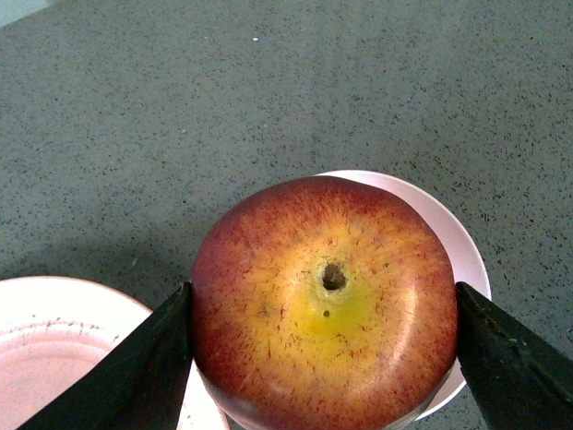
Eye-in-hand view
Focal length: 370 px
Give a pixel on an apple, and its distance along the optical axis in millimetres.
column 328, row 306, 81 mm

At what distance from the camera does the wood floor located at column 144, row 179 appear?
No wood floor visible

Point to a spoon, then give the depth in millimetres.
No spoon in view

